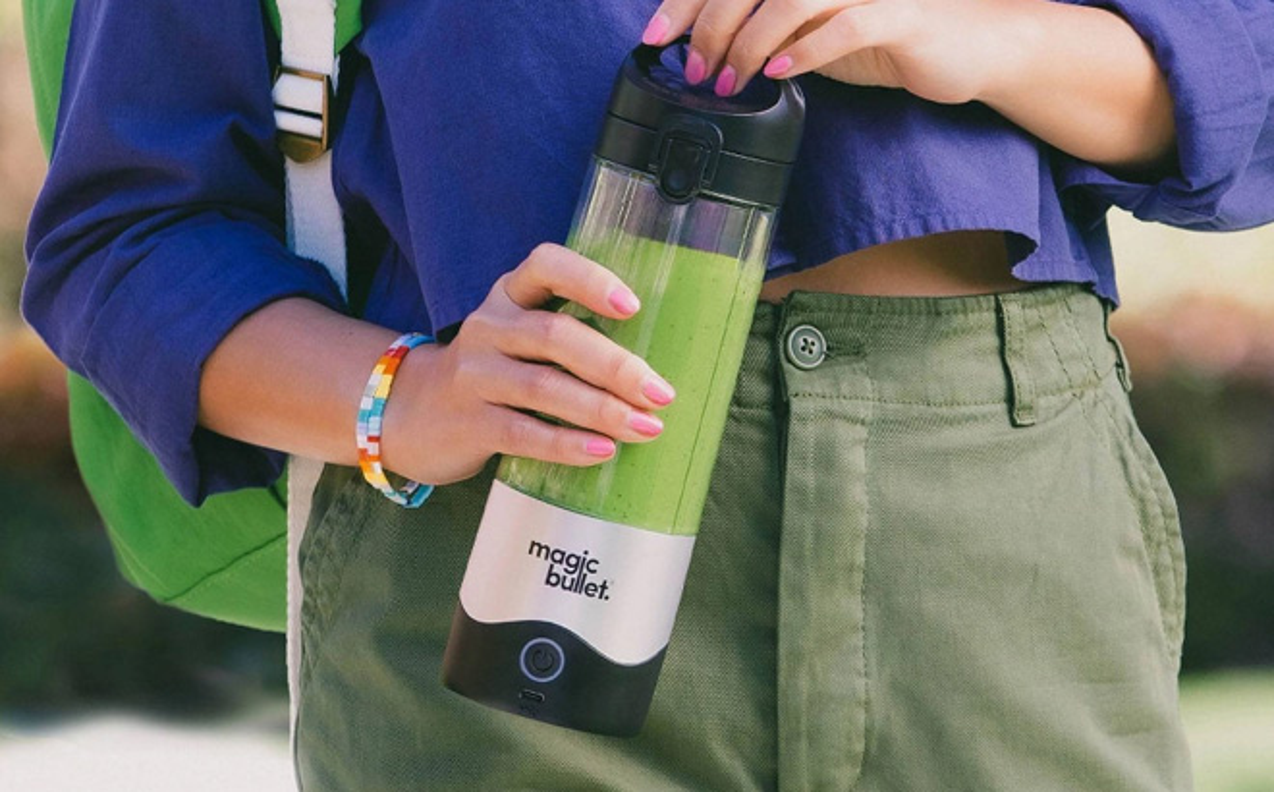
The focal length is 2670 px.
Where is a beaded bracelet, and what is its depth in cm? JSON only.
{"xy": [375, 420], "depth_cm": 109.1}
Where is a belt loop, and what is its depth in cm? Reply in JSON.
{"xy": [1016, 360], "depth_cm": 110.4}
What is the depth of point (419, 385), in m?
1.07
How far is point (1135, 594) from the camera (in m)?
1.13
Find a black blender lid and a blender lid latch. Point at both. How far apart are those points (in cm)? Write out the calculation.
Black blender lid: at (701, 130), depth ≈ 97.6 cm
Blender lid latch: at (686, 157), depth ≈ 97.7 cm
Offset across the image ≈ 1.1 cm
Depth offset = 97.7 - 97.6 = 0.1 cm
Total distance = sqrt(offset across the image^2 + depth offset^2) = sqrt(1.1^2 + 0.1^2) = 1.1 cm
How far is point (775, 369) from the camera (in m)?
1.07
